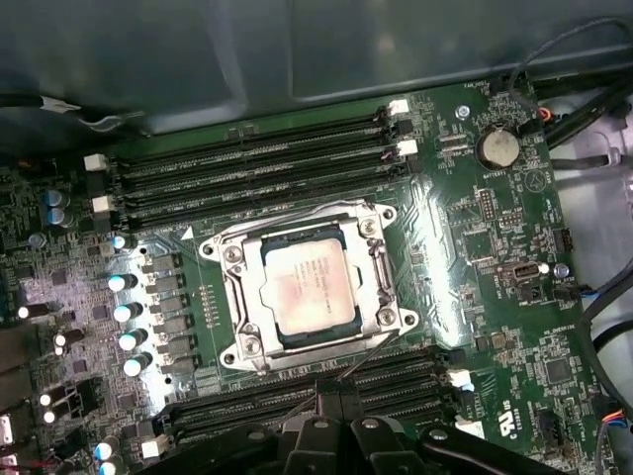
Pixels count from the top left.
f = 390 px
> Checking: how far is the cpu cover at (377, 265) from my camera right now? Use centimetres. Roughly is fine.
20
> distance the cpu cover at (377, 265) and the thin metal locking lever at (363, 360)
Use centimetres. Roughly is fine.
5
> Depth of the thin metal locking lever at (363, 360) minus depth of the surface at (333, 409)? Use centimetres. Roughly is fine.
7
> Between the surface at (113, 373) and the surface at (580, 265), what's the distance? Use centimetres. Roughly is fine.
26
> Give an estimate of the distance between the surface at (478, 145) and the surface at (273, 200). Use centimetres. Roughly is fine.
11
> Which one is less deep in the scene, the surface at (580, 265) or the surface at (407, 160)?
surface at (407, 160)
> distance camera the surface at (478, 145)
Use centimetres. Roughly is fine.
21
